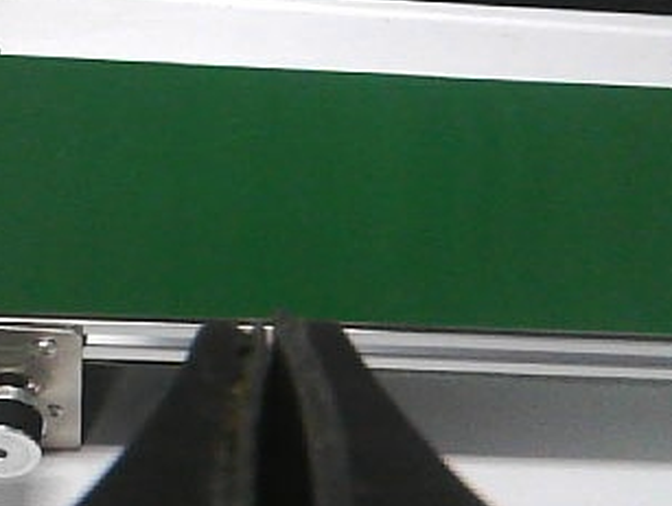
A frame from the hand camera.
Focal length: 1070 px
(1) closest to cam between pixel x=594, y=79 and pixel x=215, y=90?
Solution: pixel x=215, y=90
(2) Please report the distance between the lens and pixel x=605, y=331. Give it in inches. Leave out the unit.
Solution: 15.3
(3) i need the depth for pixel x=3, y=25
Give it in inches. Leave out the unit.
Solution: 23.0
